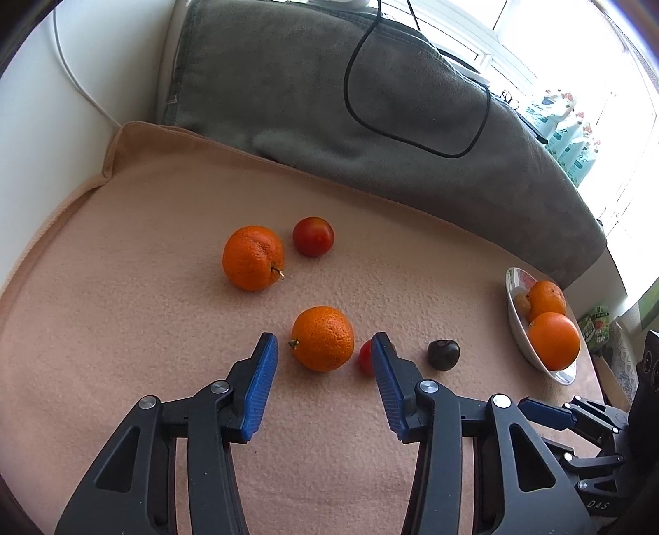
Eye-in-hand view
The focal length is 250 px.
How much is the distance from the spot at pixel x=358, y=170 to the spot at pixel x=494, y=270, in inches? ~9.0 in
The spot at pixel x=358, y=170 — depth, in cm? ~24.6 cm
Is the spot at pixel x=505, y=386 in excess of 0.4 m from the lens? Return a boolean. false
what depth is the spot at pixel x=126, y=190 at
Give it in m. ~0.167 m
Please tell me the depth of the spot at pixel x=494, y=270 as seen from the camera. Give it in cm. ~29.3 cm
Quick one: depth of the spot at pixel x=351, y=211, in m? ~0.256 m
